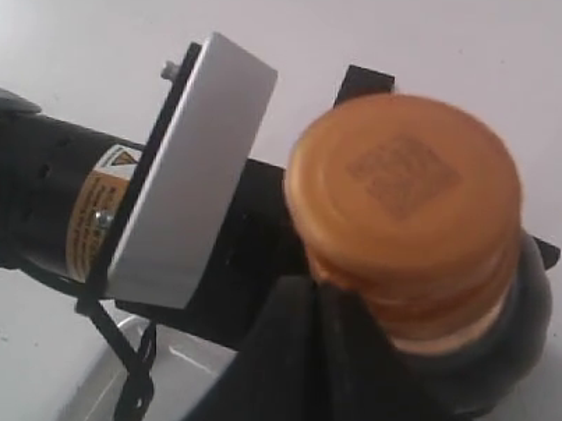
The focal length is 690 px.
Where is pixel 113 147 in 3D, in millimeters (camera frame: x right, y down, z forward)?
(-60, -23, 248)

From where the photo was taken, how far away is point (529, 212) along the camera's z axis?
0.351 meters

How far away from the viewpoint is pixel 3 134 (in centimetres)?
24.5

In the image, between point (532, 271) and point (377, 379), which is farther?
point (532, 271)

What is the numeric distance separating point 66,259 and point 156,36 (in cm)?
24.5

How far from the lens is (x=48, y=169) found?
0.239m

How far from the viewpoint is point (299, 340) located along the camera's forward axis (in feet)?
0.315

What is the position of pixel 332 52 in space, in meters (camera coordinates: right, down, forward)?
(0.032, -0.097, 0.413)

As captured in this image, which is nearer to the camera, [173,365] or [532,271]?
[532,271]

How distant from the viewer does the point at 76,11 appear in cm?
46.8

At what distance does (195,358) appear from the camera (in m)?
0.356

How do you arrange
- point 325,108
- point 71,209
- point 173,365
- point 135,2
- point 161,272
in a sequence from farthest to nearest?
point 135,2 → point 325,108 → point 173,365 → point 71,209 → point 161,272

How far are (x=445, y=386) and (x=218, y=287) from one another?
0.077 m

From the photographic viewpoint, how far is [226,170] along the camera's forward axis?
0.183 metres

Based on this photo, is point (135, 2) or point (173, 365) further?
point (135, 2)

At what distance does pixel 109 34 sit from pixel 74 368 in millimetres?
216

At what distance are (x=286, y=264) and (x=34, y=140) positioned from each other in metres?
0.103

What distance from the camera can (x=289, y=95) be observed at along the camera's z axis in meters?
0.408

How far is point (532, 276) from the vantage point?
17.9 cm

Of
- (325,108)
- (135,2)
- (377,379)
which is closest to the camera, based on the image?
(377,379)

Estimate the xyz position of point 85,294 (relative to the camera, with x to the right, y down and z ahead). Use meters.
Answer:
(-0.049, 0.021, 0.178)

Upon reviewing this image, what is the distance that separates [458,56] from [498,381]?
0.264 metres

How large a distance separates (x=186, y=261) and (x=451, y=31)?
0.930 feet
